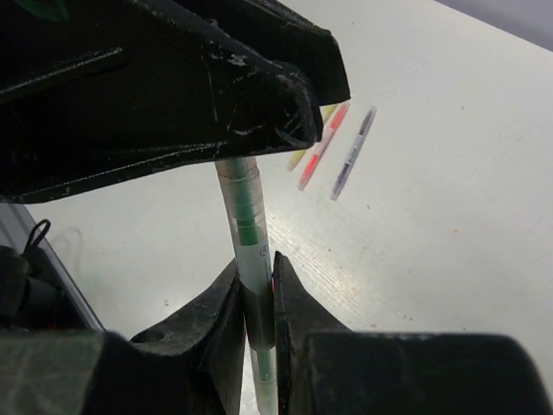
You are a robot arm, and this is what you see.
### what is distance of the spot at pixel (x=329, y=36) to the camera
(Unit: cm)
7.6cm

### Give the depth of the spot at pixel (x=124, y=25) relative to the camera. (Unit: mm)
67mm

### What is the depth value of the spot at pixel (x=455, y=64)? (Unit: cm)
56.1cm

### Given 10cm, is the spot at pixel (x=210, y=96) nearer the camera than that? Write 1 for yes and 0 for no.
1

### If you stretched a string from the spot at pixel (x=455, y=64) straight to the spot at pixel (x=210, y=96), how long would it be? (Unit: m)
0.590m

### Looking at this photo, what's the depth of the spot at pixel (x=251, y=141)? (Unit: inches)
2.9in

